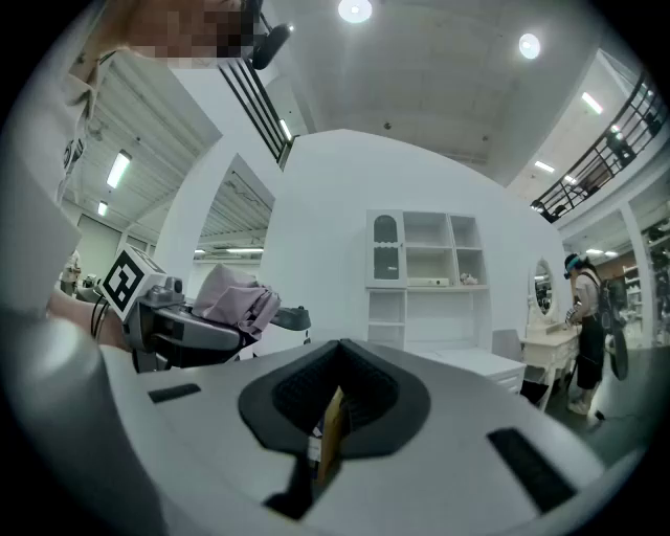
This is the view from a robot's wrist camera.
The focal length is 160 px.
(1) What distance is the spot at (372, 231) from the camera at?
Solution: 3.9ft
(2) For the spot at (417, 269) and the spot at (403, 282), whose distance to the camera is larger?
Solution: The spot at (417, 269)
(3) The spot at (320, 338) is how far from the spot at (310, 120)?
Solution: 14.3ft
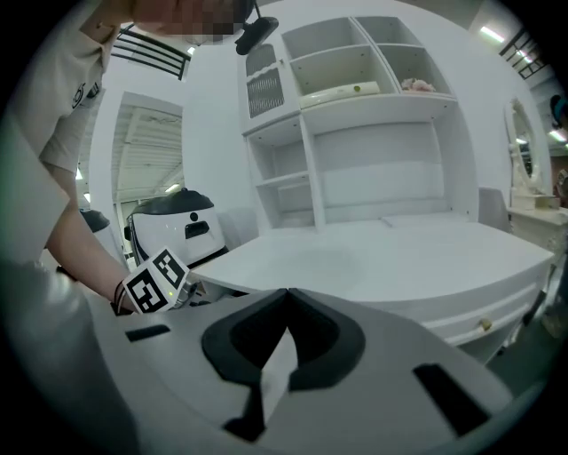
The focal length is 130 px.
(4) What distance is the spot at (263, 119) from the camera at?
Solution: 1.6ft
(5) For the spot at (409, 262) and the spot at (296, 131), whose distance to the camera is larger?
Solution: The spot at (296, 131)
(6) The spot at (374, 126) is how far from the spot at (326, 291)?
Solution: 2.6ft
